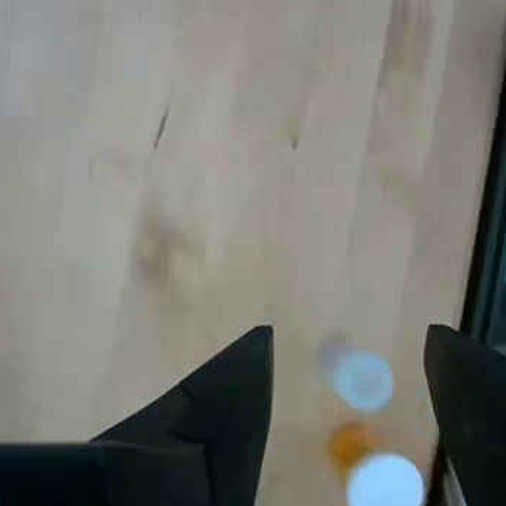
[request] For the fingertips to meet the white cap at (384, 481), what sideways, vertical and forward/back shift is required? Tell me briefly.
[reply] 35 mm right, 148 mm down and 110 mm forward, gripper frame.
